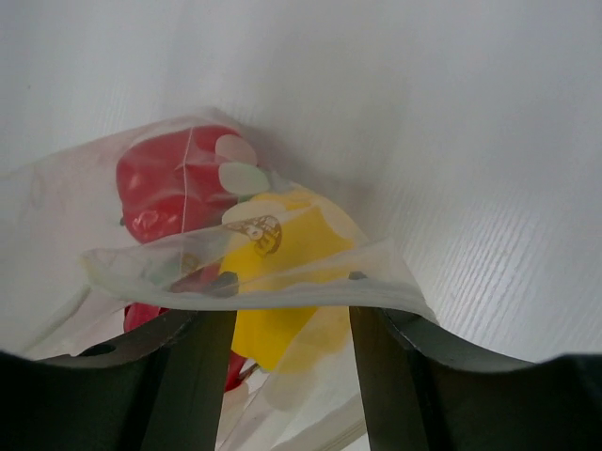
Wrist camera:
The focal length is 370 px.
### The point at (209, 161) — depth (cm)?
23.2 centimeters

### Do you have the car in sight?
No

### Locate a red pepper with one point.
(169, 183)

